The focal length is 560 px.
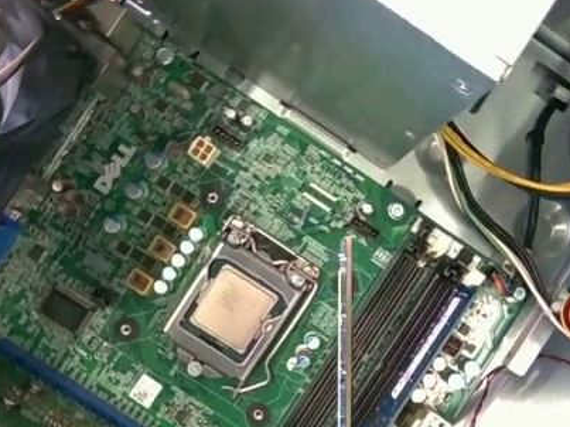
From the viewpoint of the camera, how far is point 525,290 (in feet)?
0.873

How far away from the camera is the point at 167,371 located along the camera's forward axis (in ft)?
0.870

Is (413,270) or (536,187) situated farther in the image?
(413,270)

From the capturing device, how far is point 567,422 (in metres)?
0.278

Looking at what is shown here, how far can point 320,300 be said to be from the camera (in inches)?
10.51

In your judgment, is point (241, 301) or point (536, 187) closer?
point (536, 187)

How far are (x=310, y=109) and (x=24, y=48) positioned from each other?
120 millimetres

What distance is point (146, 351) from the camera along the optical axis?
0.266 meters

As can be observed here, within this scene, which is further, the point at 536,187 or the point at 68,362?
the point at 68,362

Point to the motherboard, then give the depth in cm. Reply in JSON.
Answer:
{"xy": [102, 301], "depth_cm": 26.3}

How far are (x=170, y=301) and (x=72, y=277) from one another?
48 mm

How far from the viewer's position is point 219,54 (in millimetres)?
272

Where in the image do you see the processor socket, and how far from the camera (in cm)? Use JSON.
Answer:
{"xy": [235, 307], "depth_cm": 26.1}

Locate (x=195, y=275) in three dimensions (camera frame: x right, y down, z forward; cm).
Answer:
(-4.2, 2.9, 26.6)

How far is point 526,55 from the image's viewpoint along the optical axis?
286 millimetres

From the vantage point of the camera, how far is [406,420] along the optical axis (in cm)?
25.6

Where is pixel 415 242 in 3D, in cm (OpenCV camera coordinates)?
(6.1, 1.4, 26.1)

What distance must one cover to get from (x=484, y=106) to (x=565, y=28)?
1.95 inches

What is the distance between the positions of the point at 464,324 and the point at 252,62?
15.6 cm
